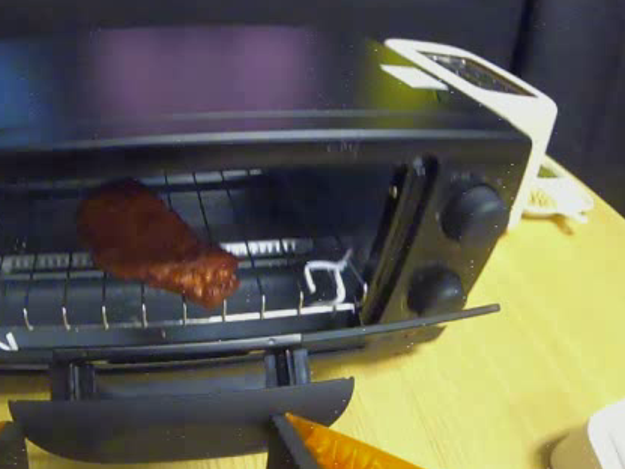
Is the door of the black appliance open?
Yes, it is open.
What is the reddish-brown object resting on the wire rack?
It appears to be a chicken drumstick.
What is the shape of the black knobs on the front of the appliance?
The knobs are round.
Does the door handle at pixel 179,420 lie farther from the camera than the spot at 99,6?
Nope.
